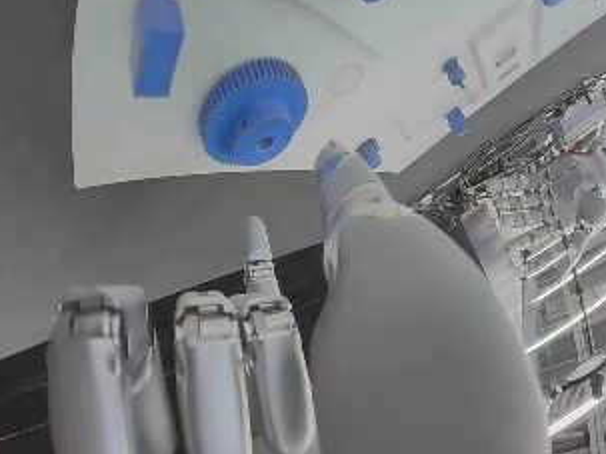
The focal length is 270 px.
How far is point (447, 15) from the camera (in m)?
0.121
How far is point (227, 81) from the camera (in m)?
0.110
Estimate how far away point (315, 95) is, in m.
0.156
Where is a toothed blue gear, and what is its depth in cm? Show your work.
Pixel: (251, 115)
Opposite edges: (211, 154), (295, 70)
Apparent size = √((295 - 211)² + (154 - 70)²) = 119 px
Actual size ≈ 5.8 cm
Distance = focal length · actual size / apparent size = 270 · 5.8 / 119 = 13.2 cm
